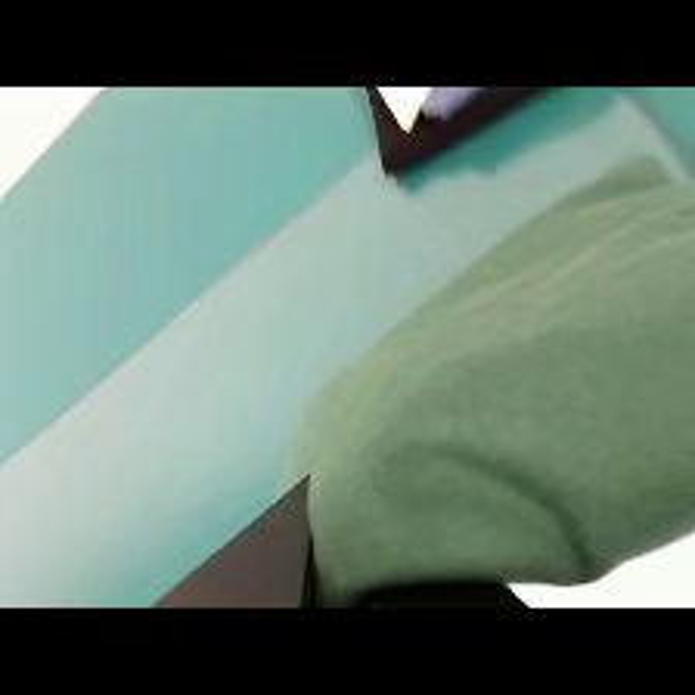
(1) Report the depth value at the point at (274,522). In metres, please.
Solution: around 0.136 metres
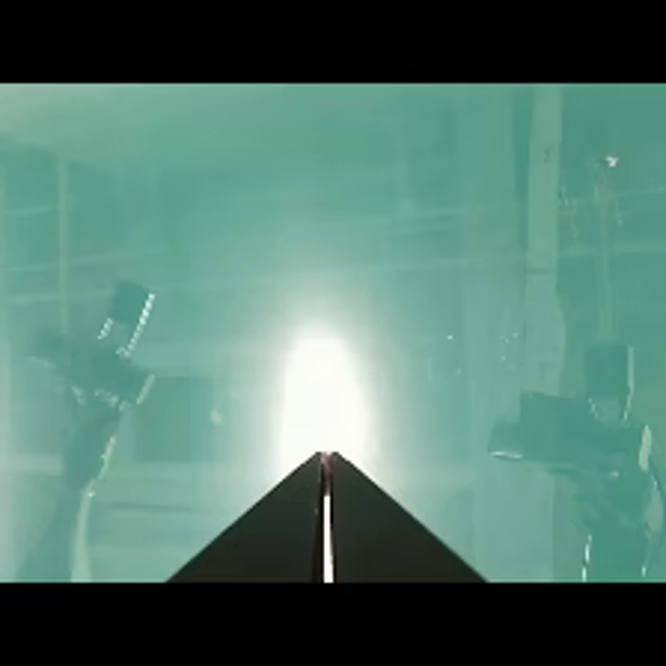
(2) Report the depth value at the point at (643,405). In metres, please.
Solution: around 0.312 metres
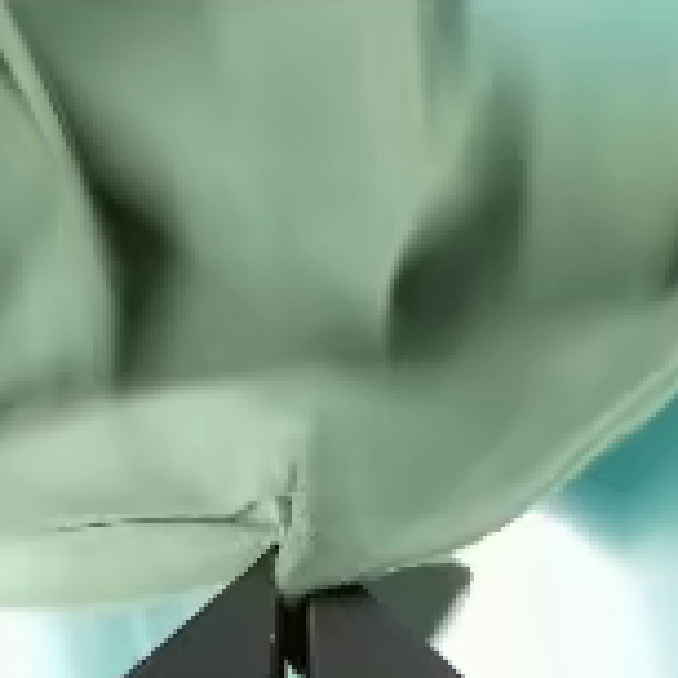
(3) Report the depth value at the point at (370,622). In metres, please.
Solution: around 0.134 metres
